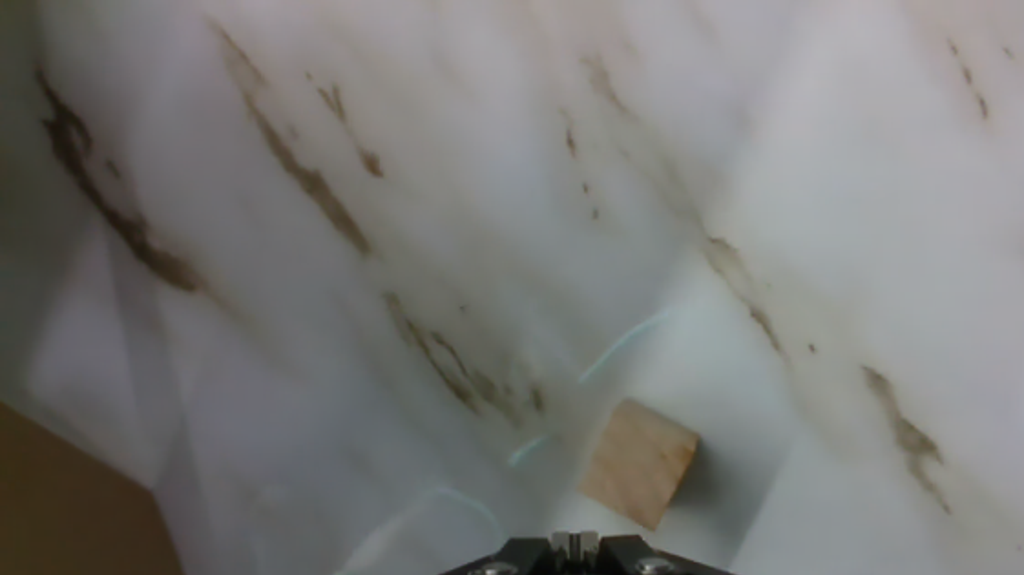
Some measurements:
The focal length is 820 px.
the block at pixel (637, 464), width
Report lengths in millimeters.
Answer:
30 mm
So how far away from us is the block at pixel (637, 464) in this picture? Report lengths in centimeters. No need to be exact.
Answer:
27 cm
